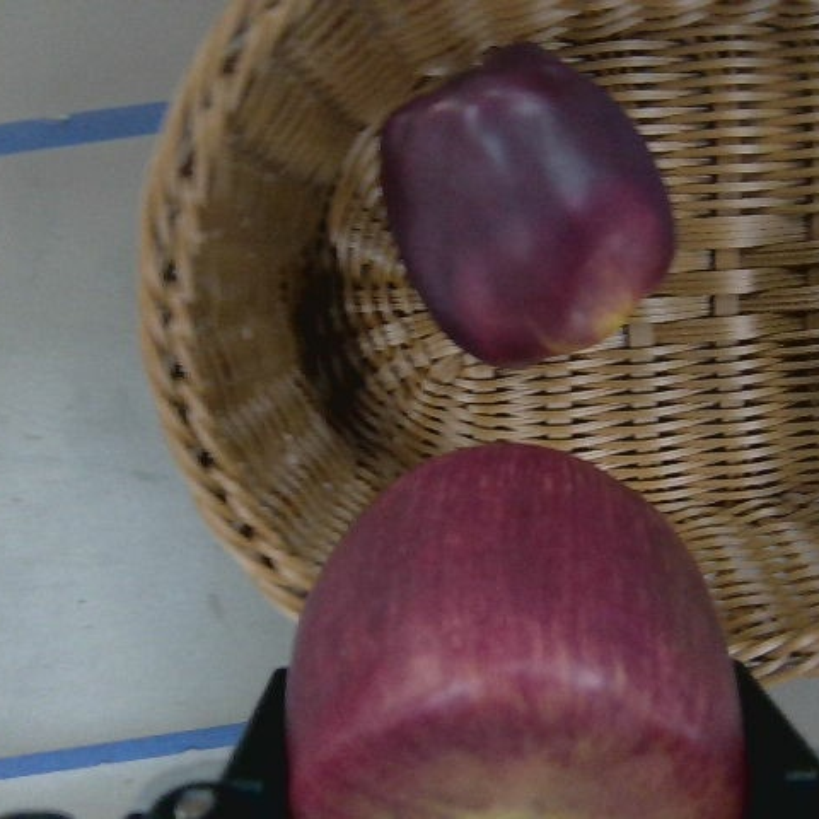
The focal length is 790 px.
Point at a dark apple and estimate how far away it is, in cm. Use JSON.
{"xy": [512, 649], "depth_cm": 11.8}
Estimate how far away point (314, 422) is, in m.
0.273
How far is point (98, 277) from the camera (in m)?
0.275
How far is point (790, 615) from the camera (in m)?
0.260
